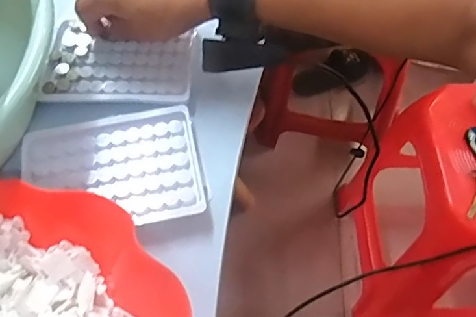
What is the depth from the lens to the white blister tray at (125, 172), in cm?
36.9
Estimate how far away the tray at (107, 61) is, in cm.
42.8
